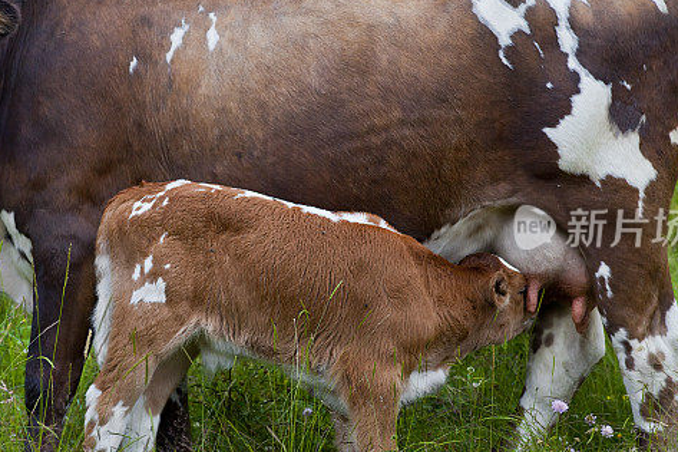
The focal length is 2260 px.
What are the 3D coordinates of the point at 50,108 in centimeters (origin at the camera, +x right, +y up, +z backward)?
(-120, 49, -943)

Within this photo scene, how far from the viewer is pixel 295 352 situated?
861 cm

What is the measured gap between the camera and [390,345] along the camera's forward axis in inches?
344

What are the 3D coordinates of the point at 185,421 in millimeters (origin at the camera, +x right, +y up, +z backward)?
(-682, -868, -10052)

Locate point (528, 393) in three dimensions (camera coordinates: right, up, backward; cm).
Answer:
(89, -79, -1064)

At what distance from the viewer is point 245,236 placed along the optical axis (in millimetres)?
8555

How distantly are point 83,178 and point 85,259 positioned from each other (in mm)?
337

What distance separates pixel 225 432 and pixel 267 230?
1768 millimetres

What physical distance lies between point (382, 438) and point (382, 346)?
0.37 m

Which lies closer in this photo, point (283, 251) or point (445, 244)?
point (283, 251)

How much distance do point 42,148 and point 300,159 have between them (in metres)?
1.08

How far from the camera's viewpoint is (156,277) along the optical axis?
27.9 ft

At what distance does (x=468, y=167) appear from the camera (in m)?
9.57

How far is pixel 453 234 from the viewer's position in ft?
33.1

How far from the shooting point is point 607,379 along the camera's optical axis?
11.0m

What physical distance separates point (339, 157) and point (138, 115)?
869 mm

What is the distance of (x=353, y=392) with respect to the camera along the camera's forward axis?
339 inches

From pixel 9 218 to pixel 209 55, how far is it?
1100 millimetres

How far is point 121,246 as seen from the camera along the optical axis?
8733mm
